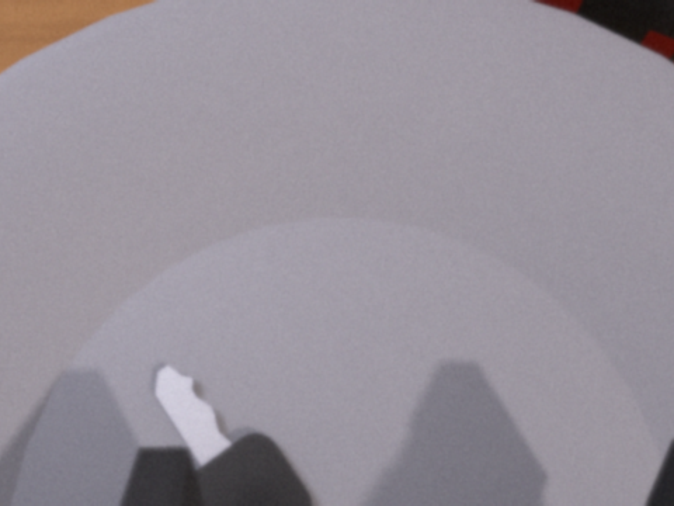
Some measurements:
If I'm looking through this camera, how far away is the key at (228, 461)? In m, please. about 0.129 meters
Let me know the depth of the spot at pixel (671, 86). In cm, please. about 13.4 centimeters
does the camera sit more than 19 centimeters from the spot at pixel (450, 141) no
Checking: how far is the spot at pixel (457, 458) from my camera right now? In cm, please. about 13.2 centimeters
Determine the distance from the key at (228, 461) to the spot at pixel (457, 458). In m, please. about 0.040 meters
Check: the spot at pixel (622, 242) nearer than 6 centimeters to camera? no
